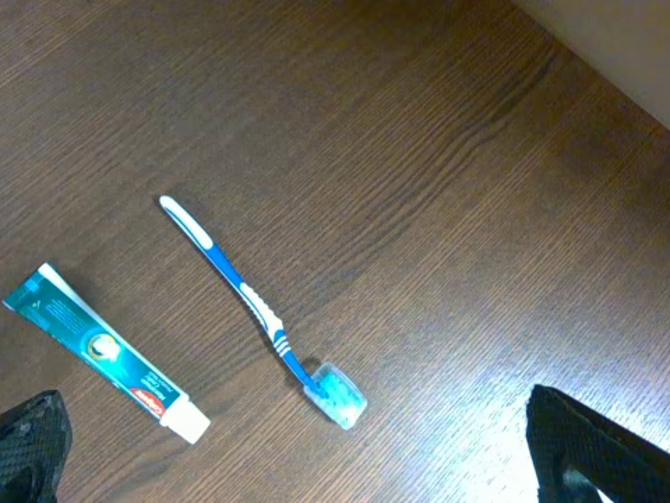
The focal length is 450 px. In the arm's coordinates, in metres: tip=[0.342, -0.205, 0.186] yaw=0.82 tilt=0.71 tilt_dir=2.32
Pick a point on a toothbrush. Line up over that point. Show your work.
Toothbrush: at (331, 390)
Where the gripper would land: (267, 391)
Offset right in the image ≈ 0.038 m
Offset up in the image ≈ 0.002 m
Image right, in the arm's axes = (cos(yaw), sin(yaw)) = (cos(0.82), sin(0.82)) = (0.682, 0.731)
Image up, in the arm's axes = (-sin(yaw), cos(yaw)) = (-0.731, 0.682)
Move = offset right * image right + offset up * image up = 0.038 * (0.682, 0.731) + 0.002 * (-0.731, 0.682) = (0.024, 0.029) m
New position = tip + move = (0.342, -0.205) + (0.024, 0.029) = (0.366, -0.176) m
Length of the move = sqrt(0.024^2 + 0.029^2) = 0.038 m
Lined up to begin with (within 0.02 m)? 0.038 >= 0.02, so no
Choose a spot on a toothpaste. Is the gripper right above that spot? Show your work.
Toothpaste: at (45, 299)
Where the gripper would land: (267, 391)
Offset right in the image ≈ -0.137 m
Offset up in the image ≈ 0.053 m
Image right, in the arm's axes = (cos(yaw), sin(yaw)) = (cos(0.82), sin(0.82)) = (0.682, 0.731)
Image up, in the arm's axes = (-sin(yaw), cos(yaw)) = (-0.731, 0.682)
Move = offset right * image right + offset up * image up = -0.137 * (0.682, 0.731) + 0.053 * (-0.731, 0.682) = (-0.132, -0.064) m
New position = tip + move = (0.342, -0.205) + (-0.132, -0.064) = (0.210, -0.269) m
Length of the move = sqrt((-0.132)^2 + (-0.064)^2) = 0.147 m
Lined up (within 0.02 m)? 0.147 >= 0.02, so no
